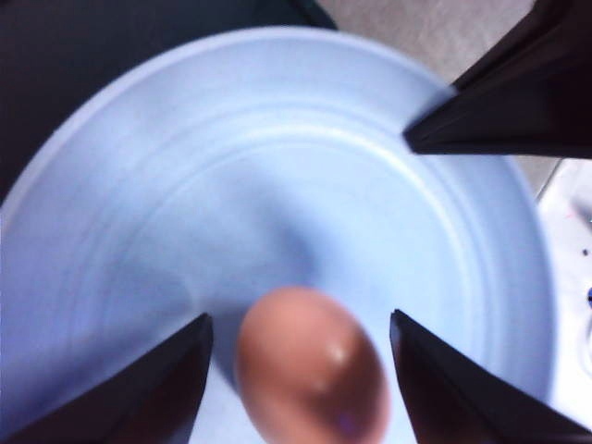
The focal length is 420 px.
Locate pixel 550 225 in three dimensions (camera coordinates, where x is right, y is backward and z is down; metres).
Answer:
(0.196, -0.341, 0.003)

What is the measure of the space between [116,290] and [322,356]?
6.9 cm

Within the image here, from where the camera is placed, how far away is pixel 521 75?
0.126 meters

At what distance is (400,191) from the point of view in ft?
0.576

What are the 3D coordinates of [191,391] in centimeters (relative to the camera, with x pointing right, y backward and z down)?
(-2.9, -10.3, 4.2)

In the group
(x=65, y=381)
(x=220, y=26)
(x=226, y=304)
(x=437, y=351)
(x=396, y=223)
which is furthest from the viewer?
(x=220, y=26)

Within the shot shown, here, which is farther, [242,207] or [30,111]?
[30,111]

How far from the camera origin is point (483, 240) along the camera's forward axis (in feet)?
0.567

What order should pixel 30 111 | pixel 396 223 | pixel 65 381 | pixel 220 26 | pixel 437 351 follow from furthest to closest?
pixel 220 26, pixel 30 111, pixel 396 223, pixel 65 381, pixel 437 351

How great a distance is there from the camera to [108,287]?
5.21 inches

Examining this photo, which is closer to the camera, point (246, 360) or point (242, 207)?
point (246, 360)

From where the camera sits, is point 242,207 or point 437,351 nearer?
point 437,351

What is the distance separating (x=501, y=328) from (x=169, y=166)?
0.141m

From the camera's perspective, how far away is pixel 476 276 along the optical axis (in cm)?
17.5

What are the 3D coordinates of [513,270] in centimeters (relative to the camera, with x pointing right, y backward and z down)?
(8.2, -16.8, 2.0)

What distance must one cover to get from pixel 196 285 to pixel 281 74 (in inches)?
3.08

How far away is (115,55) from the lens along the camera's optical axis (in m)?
0.256

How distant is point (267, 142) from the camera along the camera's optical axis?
0.511 ft

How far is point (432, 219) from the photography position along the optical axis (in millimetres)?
177

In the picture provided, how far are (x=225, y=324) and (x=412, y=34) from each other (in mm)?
285

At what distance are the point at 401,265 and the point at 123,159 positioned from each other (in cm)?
11.2

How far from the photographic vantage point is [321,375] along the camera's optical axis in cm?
11.3

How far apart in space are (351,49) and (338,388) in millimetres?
107
